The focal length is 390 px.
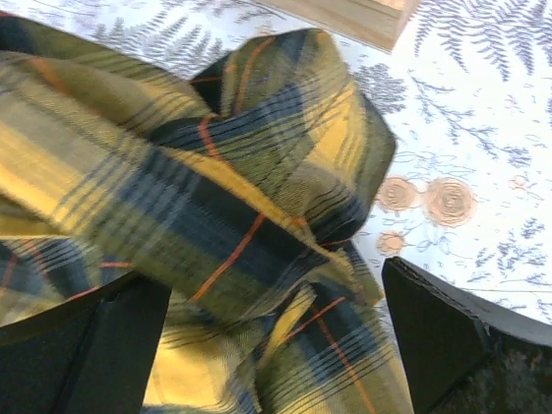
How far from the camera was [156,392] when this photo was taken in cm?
19.9

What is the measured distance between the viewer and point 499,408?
0.231 feet

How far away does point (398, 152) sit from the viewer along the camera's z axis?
30.5cm

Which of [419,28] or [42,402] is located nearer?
[42,402]

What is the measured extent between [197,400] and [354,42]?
29.8cm

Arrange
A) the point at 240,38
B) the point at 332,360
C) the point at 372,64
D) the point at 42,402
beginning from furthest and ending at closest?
the point at 240,38, the point at 372,64, the point at 332,360, the point at 42,402

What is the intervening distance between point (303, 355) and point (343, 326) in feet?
0.115

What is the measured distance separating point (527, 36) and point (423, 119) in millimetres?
110

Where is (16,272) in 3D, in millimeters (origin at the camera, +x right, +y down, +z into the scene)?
(-161, 41, 237)

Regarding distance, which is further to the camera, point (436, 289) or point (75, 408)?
point (436, 289)

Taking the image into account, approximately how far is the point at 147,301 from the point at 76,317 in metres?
0.034

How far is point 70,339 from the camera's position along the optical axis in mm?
79

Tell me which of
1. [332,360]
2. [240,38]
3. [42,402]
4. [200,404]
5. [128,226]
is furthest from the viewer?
[240,38]

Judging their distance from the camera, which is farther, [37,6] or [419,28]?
[37,6]

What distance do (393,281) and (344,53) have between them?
0.820ft

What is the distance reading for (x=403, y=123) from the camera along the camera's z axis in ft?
1.017

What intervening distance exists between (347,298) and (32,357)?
0.212 m

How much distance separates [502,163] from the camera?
29.2 centimetres

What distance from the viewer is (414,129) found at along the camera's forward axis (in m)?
0.308

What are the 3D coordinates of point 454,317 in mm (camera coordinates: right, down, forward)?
(42, 26, 89)

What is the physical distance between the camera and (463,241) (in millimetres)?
283

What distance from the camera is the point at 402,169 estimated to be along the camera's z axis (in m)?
0.301

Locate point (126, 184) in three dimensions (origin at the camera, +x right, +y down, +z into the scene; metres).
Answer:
(-0.040, -0.006, 0.104)
